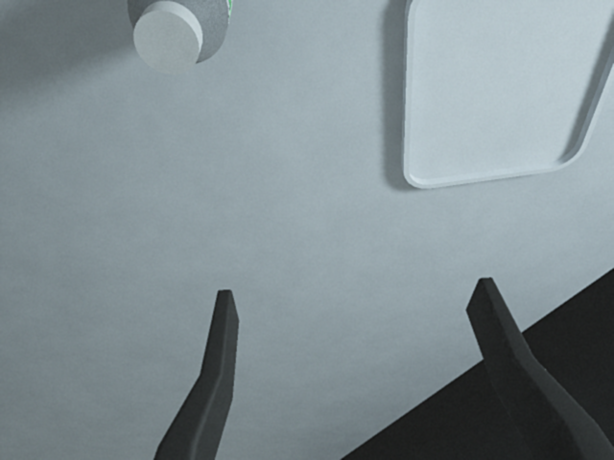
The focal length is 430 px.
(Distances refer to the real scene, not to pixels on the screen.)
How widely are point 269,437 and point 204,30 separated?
0.861m

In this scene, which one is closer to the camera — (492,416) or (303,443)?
(492,416)

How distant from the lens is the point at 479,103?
0.358m

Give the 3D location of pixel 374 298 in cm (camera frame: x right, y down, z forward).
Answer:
(8.7, 8.9, 55.5)

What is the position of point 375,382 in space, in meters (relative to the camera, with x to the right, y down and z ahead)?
(0.117, 0.261, 0.734)

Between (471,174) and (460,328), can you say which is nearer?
(471,174)

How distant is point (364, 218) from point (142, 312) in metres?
0.312

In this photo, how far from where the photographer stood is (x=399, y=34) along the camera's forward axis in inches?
12.45

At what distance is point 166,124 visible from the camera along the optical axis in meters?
0.359

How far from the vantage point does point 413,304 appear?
569mm

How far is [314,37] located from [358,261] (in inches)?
10.30

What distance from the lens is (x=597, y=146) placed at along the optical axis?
39.9cm

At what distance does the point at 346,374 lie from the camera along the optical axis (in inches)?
27.76

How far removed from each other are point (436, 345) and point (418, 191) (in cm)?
32.2

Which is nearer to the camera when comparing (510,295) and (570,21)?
(570,21)

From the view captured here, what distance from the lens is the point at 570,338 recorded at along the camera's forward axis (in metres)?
0.729

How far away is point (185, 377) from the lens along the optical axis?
68.3 centimetres
